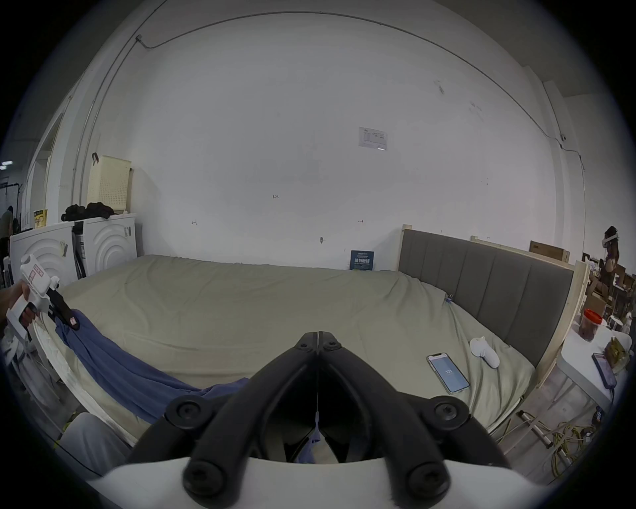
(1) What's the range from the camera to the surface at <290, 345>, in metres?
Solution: 0.449
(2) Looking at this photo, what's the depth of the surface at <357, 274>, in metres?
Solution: 1.099
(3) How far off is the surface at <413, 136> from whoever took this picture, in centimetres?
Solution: 117.5
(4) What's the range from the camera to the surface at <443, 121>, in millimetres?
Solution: 1137
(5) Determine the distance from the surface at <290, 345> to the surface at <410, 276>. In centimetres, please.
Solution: 90.6
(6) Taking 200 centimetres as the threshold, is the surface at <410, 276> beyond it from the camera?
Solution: No
